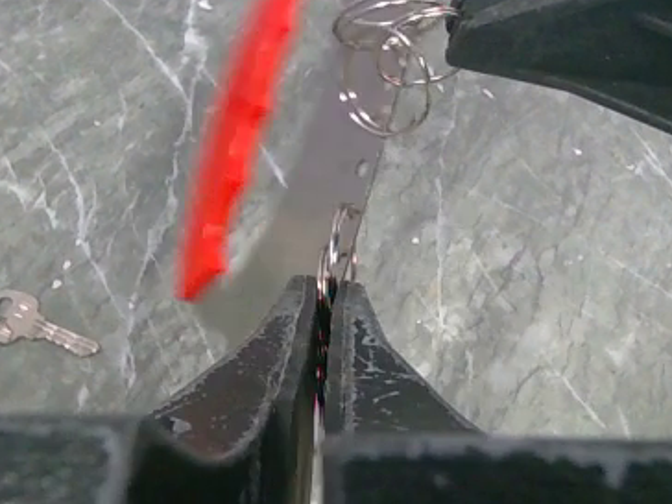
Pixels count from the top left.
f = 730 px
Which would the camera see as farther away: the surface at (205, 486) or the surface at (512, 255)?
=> the surface at (512, 255)
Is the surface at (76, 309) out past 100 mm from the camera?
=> yes
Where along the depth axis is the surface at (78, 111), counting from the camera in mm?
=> about 390 mm
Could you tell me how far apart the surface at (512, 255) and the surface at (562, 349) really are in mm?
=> about 57 mm
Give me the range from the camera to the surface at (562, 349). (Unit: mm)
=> about 369 mm
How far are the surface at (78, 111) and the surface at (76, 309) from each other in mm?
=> about 118 mm
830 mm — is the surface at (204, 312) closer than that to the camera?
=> yes
